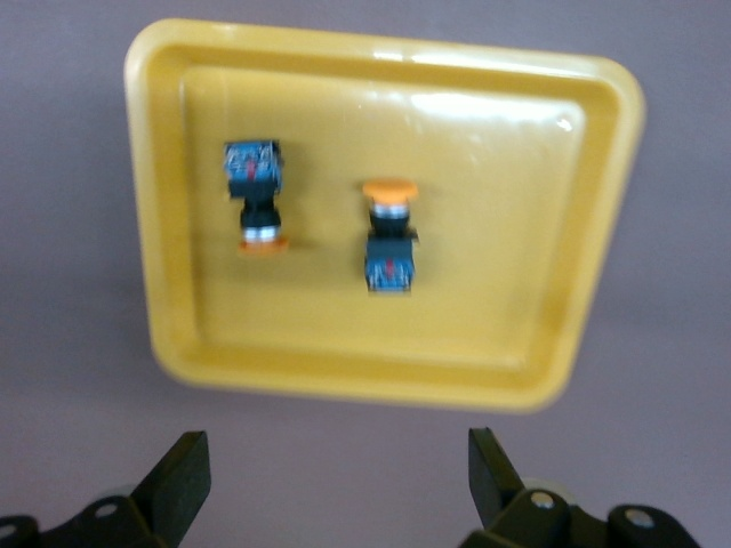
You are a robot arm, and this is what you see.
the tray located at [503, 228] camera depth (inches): 13.3
